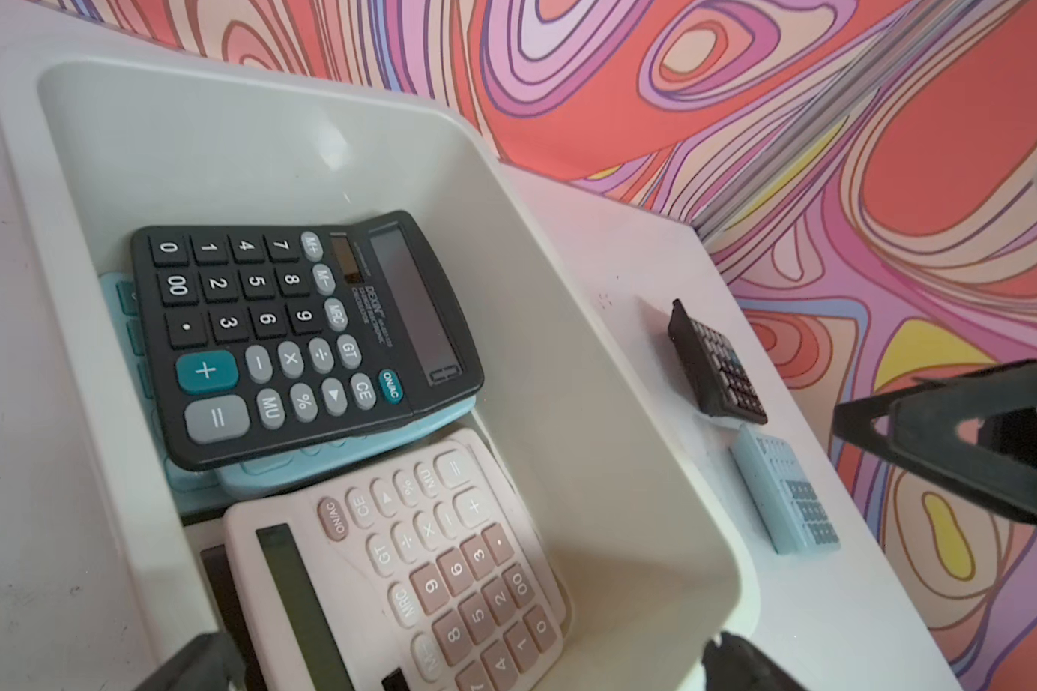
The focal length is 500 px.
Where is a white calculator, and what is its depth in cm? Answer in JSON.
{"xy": [399, 595], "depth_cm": 21.3}
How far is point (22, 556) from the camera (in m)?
0.214
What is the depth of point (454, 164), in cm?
30.0
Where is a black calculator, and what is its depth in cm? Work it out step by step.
Position in the image: (305, 326)
Edge pixels: (147, 354), (451, 289)
Apparent size = sqrt((451 - 147)^2 + (354 - 289)^2) = 311 px
Actual size ≈ 15.1 cm
Depth = focal length * actual size / apparent size = 500 * 15.1 / 311 = 24.3 cm
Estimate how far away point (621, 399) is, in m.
0.253
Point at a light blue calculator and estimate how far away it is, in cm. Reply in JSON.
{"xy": [204, 492], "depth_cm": 21.0}
